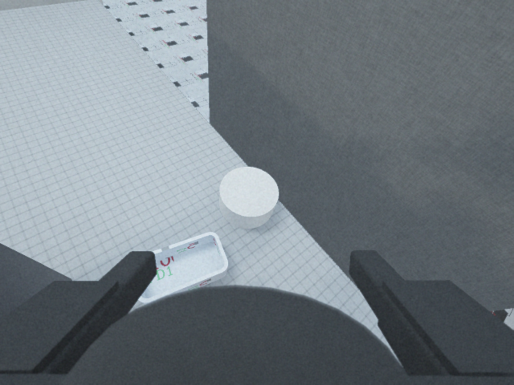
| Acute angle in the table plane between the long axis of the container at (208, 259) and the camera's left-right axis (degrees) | 25 deg |
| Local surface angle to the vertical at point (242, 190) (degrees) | 90 deg |
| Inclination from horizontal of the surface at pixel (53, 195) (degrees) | 0 deg |
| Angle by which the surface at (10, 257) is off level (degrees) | 90 deg |
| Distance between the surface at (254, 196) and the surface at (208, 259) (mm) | 70 mm |
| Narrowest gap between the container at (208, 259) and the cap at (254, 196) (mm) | 23 mm |
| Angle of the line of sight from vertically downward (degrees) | 34 deg |
